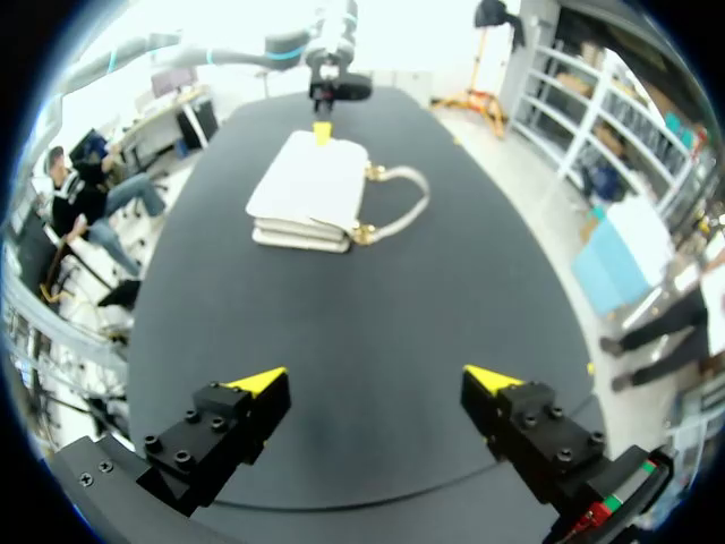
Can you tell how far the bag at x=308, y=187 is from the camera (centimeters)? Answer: 28.7
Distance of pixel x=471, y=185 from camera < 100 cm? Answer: yes
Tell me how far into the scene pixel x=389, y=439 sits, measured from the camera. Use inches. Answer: 8.0
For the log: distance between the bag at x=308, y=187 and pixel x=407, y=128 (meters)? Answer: 0.403
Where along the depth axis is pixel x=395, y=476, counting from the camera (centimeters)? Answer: 18.2
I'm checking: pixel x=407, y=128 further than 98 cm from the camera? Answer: no
